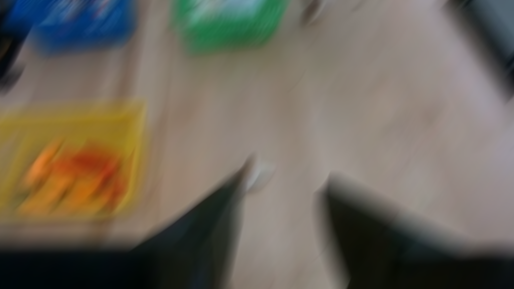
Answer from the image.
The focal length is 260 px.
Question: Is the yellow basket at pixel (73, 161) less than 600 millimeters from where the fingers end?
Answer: Yes.

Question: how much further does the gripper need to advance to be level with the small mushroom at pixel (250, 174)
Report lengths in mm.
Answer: ~159 millimeters.

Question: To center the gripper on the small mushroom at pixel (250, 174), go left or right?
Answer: Left.

